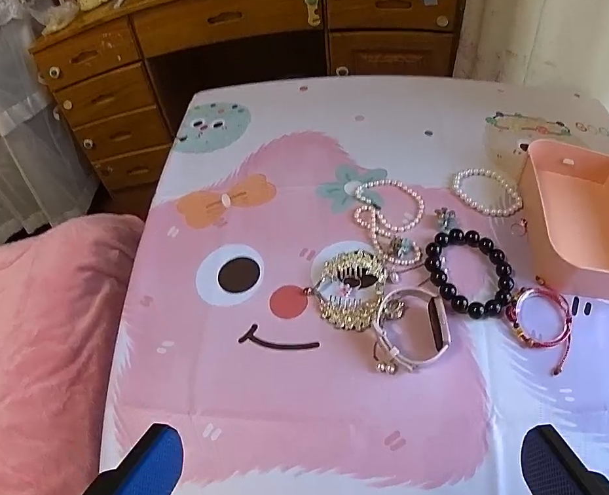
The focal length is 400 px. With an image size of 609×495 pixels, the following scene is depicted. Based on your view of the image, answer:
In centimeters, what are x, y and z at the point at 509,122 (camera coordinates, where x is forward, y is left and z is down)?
(48.3, -27.1, -18.2)

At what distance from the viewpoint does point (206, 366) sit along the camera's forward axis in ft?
1.075

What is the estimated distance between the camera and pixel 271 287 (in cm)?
36.6

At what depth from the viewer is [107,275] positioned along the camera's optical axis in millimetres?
612

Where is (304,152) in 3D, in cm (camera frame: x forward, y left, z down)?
(47.1, 0.1, -11.3)

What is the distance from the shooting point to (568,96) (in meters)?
0.527

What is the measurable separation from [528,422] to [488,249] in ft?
0.539

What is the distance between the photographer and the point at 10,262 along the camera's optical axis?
622 millimetres

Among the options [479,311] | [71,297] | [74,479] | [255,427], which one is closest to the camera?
[255,427]

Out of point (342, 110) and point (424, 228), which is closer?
point (424, 228)

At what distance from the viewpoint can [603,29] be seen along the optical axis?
1.410 feet

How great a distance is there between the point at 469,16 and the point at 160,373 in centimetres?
96.8

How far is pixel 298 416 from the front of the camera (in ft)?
0.961

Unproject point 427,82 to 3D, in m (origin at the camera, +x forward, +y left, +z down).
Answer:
(0.548, -0.175, -0.252)

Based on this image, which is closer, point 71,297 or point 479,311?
point 479,311

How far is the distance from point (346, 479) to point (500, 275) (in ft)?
0.738

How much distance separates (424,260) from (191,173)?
0.292m

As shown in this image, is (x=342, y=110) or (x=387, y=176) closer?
(x=387, y=176)

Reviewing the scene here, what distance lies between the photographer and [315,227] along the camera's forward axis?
0.401 metres

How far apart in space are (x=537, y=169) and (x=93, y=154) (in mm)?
1304

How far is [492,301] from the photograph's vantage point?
1.041 ft

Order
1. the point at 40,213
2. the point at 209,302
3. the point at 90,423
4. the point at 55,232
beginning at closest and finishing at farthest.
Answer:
the point at 209,302 < the point at 90,423 < the point at 55,232 < the point at 40,213

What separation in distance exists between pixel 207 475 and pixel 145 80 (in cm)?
107.8
